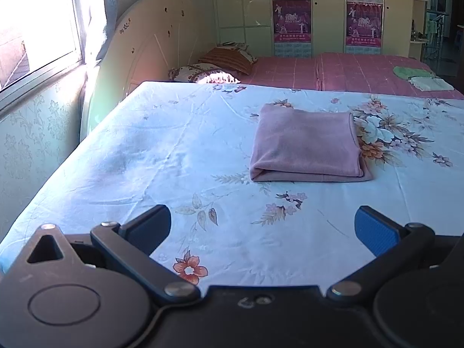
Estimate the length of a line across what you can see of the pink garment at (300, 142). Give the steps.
Real size ≈ 23.4 cm
Edge pixels: (254, 142), (359, 143)
Size in the image = √((359 − 254)² + (143 − 142)²) = 105 px
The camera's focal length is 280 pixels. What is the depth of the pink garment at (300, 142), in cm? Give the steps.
Distance = focal length × real size / size in the image = 280 × 23.4 / 105 = 62.4 cm
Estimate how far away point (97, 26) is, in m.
1.019
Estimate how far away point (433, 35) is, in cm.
392.8
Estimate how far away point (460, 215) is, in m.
0.439
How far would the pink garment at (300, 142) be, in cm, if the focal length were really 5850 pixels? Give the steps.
Distance = focal length × real size / size in the image = 5850 × 23.4 / 105 = 1303.7 cm
